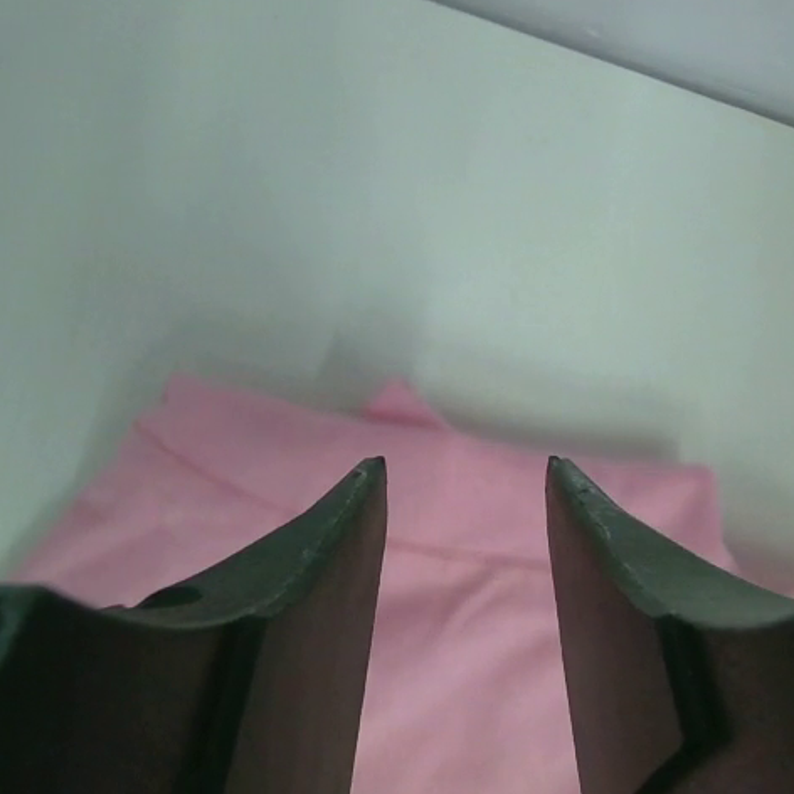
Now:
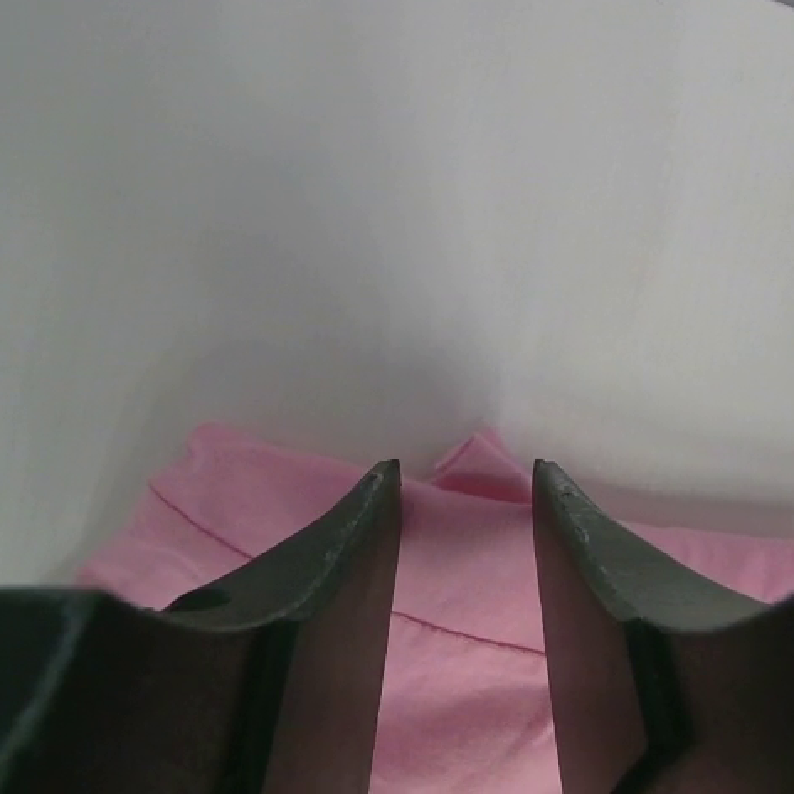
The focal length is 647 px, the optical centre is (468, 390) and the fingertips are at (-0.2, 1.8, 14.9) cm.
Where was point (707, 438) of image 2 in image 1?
[579, 384]
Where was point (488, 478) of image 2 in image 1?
[405, 414]
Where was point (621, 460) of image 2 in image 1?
[511, 401]
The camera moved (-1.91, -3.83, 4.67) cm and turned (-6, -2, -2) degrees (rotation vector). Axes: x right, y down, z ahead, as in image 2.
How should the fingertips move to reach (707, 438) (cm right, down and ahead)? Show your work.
Same point in image 1: (579, 384)
Lens distortion: small
Corrected for the turn = (579, 384) rotated by (6, 2, 2) degrees = (605, 320)
Disparity in y = 320 - 438 = -118 px
Pixels from centre = 320 - 390 = -70 px
Depth = (focal length * move down - pixels from centre * move ahead) / disparity = (647 * (-3.83) - (-70) * 4.67) / (-118) = (-2478.01 - (-326.9)) / (-118) = -2151.11 / (-118) = 18.2 cm
Right of the camera = (x - centre x) * depth / focal length = (707 - 468) * 18.2 / 647 = 6.7 cm
Down from the camera = (y - centre y) * depth / focal length = (438 - 390) * 18.2 / 647 = 1.4 cm
From the fingertips = (right, down, depth) - fingertips = (6.7, 1.4, 18.2) - (-0.2, 1.8, 14.9) = (6.9, -0.4, 3.3) cm
Between the fingers? no
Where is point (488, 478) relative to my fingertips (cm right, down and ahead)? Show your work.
Same point in image 1: (405, 414)
Lens distortion: small
Corrected for the turn = (405, 414) rotated by (6, 2, 2) degrees = (428, 344)
Disparity in y = 344 - 478 = -134 px
Pixels from centre = 344 - 390 = -46 px
Depth = (focal length * move down - pixels from centre * move ahead) / disparity = (647 * (-3.83) - (-46) * 4.67) / (-134) = (-2478.01 - (-214.82)) / (-134) = -2263.19 / (-134) = 16.9 cm
Right of the camera = (x - centre x) * depth / focal length = (488 - 468) * 16.9 / 647 = 0.5 cm
Down from the camera = (y - centre y) * depth / focal length = (478 - 390) * 16.9 / 647 = 2.3 cm
From the fingertips = (right, down, depth) - fingertips = (0.5, 2.3, 16.9) - (-0.2, 1.8, 14.9) = (0.7, 0.5, 2.0) cm
Between the fingers? no
